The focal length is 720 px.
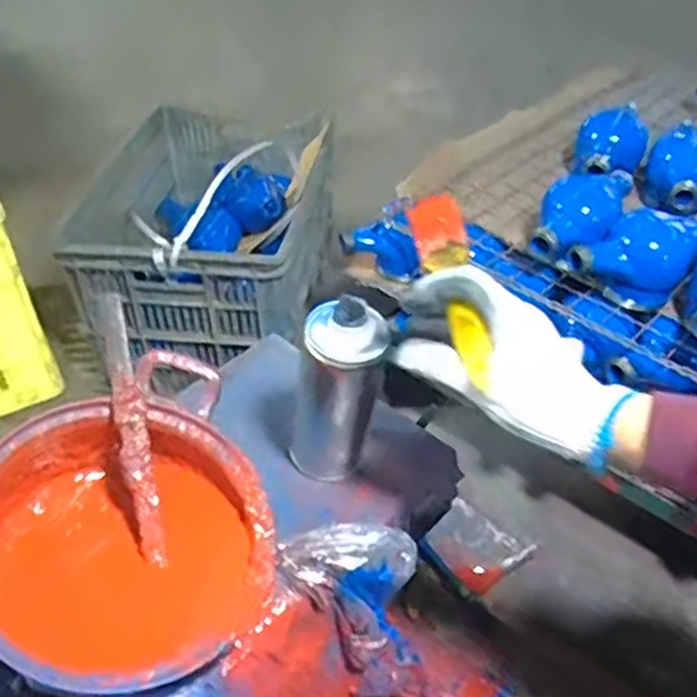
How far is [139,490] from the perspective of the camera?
518mm

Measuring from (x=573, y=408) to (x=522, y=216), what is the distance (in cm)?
50.9

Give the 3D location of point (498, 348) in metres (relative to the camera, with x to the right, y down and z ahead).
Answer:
(0.094, 0.000, 0.451)

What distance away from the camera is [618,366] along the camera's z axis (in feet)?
2.41

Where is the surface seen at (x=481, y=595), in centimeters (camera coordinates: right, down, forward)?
(15.0, 27.8, 81.1)

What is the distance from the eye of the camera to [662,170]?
0.90 m

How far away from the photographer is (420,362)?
1.543ft

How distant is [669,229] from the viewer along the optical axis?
733mm

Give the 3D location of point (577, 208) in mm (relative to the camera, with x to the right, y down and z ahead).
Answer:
(246, -151, 776)

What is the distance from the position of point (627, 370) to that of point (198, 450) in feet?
1.45

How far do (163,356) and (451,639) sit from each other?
1.504ft

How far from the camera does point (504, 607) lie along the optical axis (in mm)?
803

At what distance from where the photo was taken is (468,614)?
80.0 cm

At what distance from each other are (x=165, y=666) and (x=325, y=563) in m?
0.15

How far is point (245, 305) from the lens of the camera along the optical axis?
38.09 inches

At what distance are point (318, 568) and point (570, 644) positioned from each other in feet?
1.24

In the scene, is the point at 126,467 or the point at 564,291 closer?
the point at 126,467

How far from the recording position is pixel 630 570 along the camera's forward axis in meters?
0.87

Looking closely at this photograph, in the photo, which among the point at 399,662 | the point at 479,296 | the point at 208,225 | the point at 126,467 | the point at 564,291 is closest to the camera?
the point at 479,296

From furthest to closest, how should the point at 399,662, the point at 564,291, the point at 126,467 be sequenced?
the point at 564,291 > the point at 399,662 > the point at 126,467

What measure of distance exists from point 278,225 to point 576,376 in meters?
0.75

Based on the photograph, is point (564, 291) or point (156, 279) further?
point (156, 279)

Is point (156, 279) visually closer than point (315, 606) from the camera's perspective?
No
